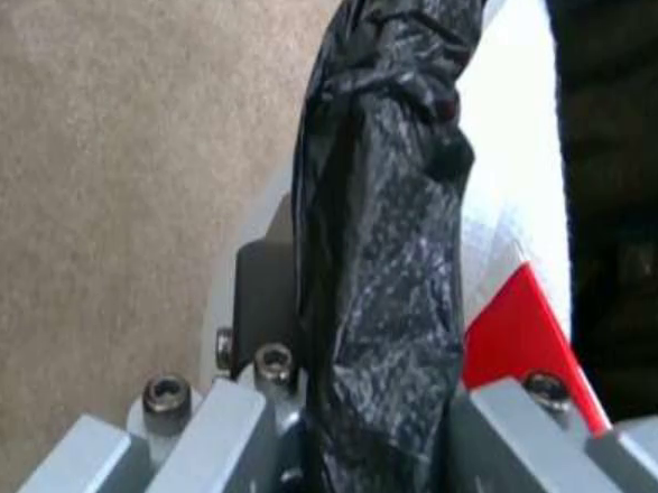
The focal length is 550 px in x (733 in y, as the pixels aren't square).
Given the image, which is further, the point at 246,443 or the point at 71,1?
the point at 71,1

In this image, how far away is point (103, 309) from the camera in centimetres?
41.2

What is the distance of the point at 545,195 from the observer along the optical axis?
16.8cm

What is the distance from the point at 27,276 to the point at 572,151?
362 millimetres

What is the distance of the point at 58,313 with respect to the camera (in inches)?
15.48

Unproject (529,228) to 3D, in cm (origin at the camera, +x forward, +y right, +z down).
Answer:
(16.6, 5.7, -0.4)

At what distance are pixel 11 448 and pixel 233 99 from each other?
308mm

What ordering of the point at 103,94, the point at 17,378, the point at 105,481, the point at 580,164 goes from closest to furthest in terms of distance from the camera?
1. the point at 105,481
2. the point at 580,164
3. the point at 17,378
4. the point at 103,94

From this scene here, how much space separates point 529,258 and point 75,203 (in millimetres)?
367

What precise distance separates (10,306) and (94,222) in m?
0.082

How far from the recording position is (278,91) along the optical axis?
57.2 cm

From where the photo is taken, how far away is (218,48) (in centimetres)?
54.5

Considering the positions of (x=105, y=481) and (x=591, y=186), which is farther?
(x=591, y=186)

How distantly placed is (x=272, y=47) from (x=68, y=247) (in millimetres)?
277

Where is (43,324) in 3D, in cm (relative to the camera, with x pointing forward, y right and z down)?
(38.5, -21.1, 4.3)

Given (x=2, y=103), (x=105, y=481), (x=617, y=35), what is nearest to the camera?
(x=105, y=481)

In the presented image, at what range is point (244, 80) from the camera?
0.552 m

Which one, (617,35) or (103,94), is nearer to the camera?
(617,35)

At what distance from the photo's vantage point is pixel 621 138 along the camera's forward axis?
0.211 m

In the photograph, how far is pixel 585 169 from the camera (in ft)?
0.723

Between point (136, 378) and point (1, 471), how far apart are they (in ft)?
0.337

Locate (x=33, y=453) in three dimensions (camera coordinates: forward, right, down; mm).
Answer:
(359, -204, 107)

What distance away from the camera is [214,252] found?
1.571 feet
